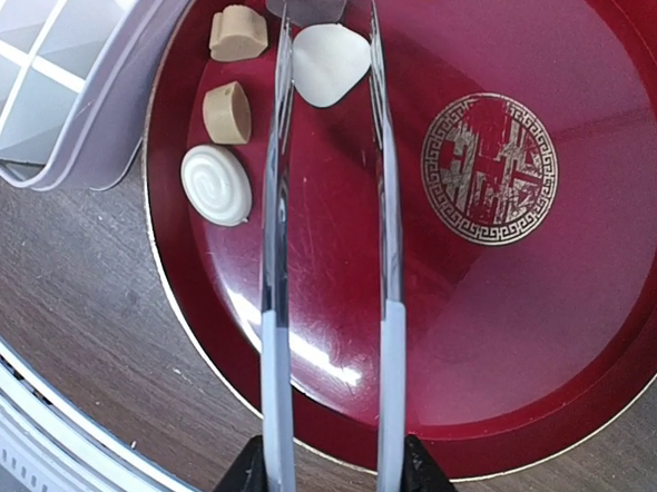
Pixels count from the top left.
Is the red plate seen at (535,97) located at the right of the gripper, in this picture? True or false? true
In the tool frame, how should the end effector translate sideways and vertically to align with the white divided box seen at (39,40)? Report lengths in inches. left 4.7 inches, up 4.8 inches
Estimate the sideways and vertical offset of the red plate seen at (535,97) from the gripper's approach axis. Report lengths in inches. right 3.8 inches, up 3.6 inches
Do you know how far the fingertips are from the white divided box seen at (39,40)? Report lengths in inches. about 7.3 inches
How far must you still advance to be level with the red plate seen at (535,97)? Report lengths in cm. about 10.6 centimeters
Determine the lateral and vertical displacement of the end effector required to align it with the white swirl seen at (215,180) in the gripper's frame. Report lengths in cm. left 4.8 centimeters, up 5.3 centimeters
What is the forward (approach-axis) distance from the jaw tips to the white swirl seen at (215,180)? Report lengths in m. about 0.085 meters
